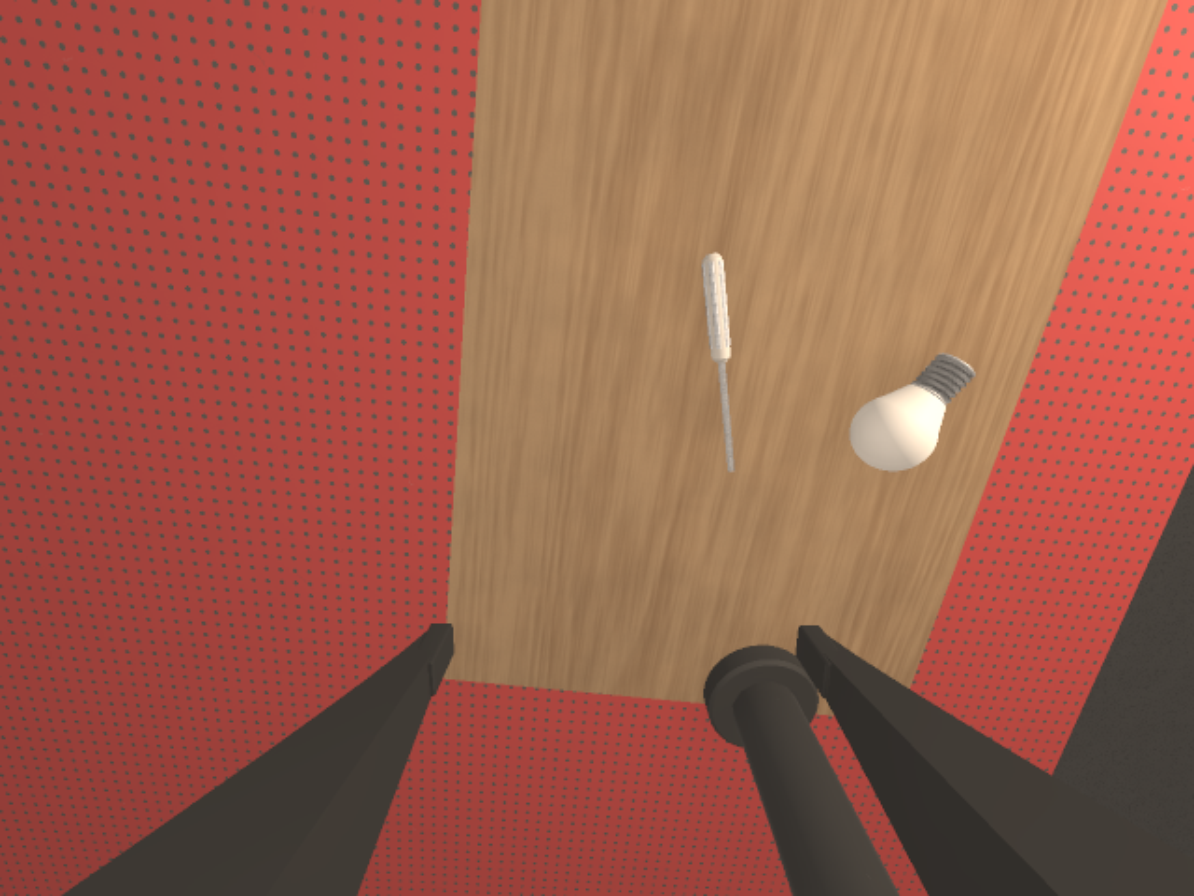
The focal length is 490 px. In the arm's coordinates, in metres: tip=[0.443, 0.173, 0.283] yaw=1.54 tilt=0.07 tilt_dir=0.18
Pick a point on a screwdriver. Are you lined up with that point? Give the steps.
Screwdriver: pixel (719, 335)
Going straight down, the gripper lands at: (603, 443)
Offset right in the picture ~ 0.074 m
Offset up in the picture ~ 0.077 m
Picture right, in the arm's axes = (cos(yaw), sin(yaw)) = (cos(1.54), sin(1.54)) = (0.031, 1.000)
Picture up, in the arm's axes = (-sin(yaw), cos(yaw)) = (-1.000, 0.031)
Move = offset right * picture right + offset up * picture up = 0.074 * (0.031, 1.000) + 0.077 * (-1.000, 0.031) = (-0.075, 0.076) m
Target = tip + move = (0.443, 0.173) + (-0.075, 0.076) = (0.368, 0.249) m
Distance to move = sqrt((-0.075)**2 + 0.076**2) = 0.107 m
Lined up (within 0.02 m)? 0.107 >= 0.02, so no
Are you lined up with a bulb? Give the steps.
Bulb: pixel (909, 417)
Going straight down, the gripper lands at: (603, 443)
Offset right in the picture ~ 0.188 m
Offset up in the picture ~ 0.031 m
Picture right, in the arm's axes = (cos(yaw), sin(yaw)) = (cos(1.54), sin(1.54)) = (0.031, 1.000)
Picture up, in the arm's axes = (-sin(yaw), cos(yaw)) = (-1.000, 0.031)
Move = offset right * picture right + offset up * picture up = 0.188 * (0.031, 1.000) + 0.031 * (-1.000, 0.031) = (-0.025, 0.189) m
Target = tip + move = (0.443, 0.173) + (-0.025, 0.189) = (0.418, 0.362) m
Distance to move = sqrt((-0.025)**2 + 0.189**2) = 0.191 m
Lined up (within 0.02 m)? 0.191 >= 0.02, so no
